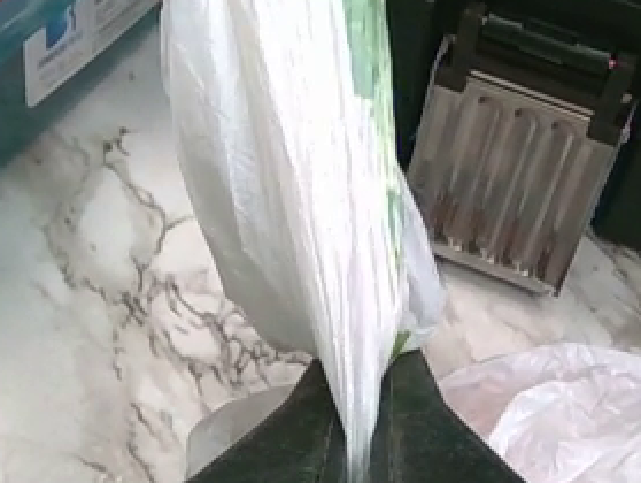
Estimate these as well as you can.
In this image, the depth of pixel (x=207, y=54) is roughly 128 mm.
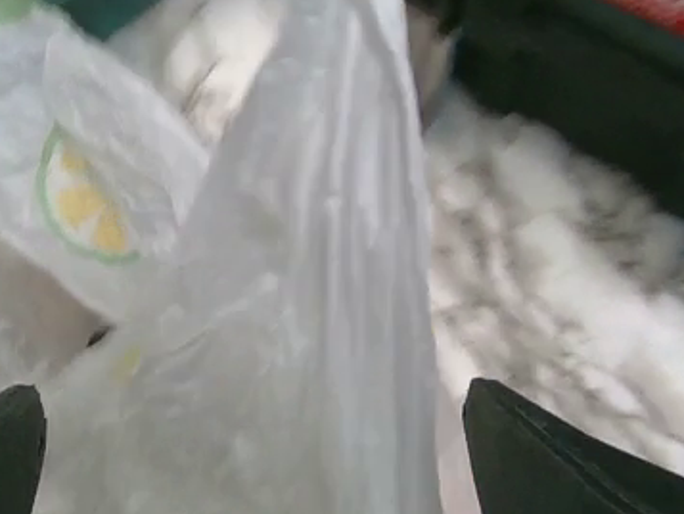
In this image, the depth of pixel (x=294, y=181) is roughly 114 mm.
